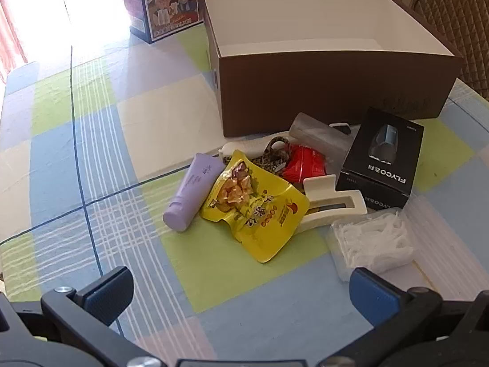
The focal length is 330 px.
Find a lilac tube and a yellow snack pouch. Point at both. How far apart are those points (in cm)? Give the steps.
Lilac tube: at (191, 191), depth ≈ 35.1 cm
Yellow snack pouch: at (255, 209), depth ≈ 32.0 cm
Gap across the image ≈ 6.9 cm
Depth gap = 35.1 − 32.0 = 3.1 cm
Straight-line distance = √(gap across the image² + depth gap²) = √(6.9² + 3.1²) = 7.6 cm
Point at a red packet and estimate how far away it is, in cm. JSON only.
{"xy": [303, 164], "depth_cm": 36.1}
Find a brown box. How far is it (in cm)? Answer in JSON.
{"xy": [329, 93], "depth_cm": 38.7}
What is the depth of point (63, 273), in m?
0.31
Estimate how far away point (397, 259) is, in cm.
29.6
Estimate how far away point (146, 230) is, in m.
0.35
